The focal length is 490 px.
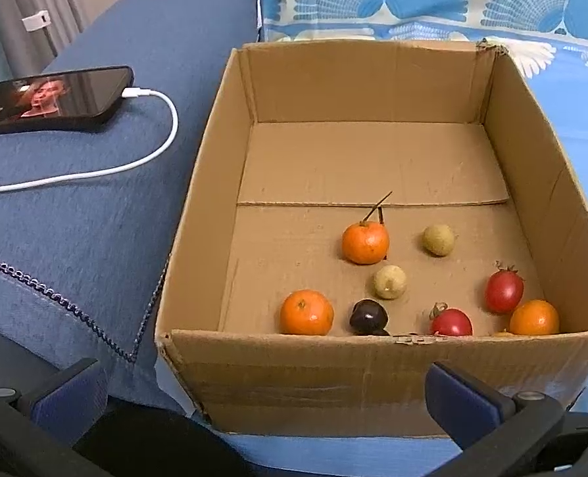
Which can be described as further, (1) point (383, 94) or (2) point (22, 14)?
(2) point (22, 14)

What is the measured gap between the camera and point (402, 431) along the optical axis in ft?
1.093

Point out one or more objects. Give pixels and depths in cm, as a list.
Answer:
- box (556,165): 34.6 cm

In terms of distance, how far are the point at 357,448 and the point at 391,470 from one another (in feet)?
0.103

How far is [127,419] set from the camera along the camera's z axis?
1.069ft

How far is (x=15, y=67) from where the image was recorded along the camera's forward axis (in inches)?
30.72

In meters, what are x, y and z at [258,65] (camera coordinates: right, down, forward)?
(-0.037, -0.183, 0.495)

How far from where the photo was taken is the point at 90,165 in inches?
13.51

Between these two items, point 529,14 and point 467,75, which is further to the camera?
point 529,14

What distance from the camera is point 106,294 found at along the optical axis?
1.054 ft

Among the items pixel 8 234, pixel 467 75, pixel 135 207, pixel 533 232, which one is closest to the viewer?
pixel 8 234

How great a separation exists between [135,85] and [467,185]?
33.0 centimetres

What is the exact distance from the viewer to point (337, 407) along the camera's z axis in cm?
30.6

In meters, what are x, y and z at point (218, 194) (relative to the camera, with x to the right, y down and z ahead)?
(-0.063, -0.037, 0.405)

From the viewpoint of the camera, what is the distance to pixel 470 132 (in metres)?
0.515

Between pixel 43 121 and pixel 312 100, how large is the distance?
0.939 feet

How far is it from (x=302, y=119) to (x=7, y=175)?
12.86 inches

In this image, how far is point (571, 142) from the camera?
1.740ft
